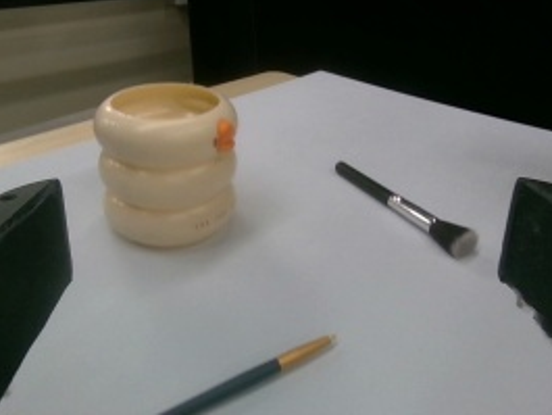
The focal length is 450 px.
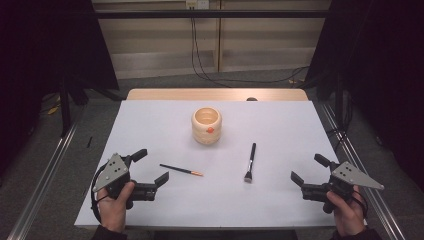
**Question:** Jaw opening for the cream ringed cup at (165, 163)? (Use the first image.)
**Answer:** 3.8 inches

